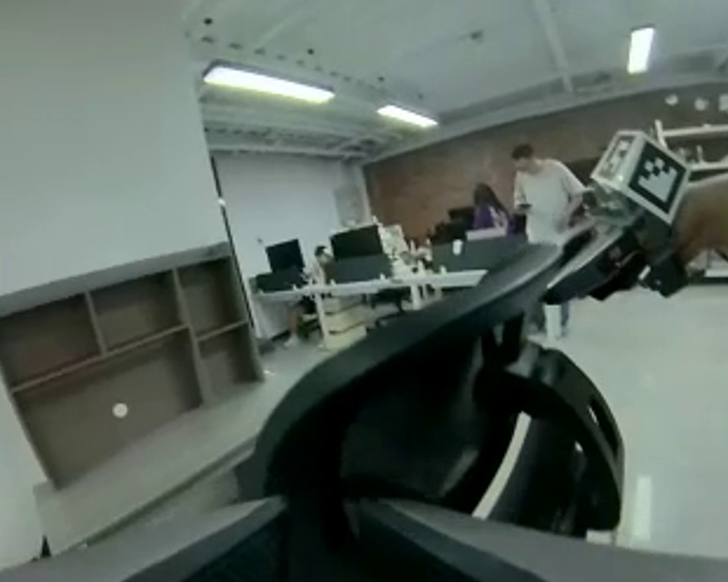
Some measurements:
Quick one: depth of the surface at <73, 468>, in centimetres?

86.3 centimetres

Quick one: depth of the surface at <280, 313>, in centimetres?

471.1 centimetres

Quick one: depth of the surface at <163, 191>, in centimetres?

126.8 centimetres

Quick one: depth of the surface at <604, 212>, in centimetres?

35.3 centimetres

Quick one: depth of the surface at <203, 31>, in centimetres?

213.0 centimetres

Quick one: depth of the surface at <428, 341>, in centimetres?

14.0 centimetres

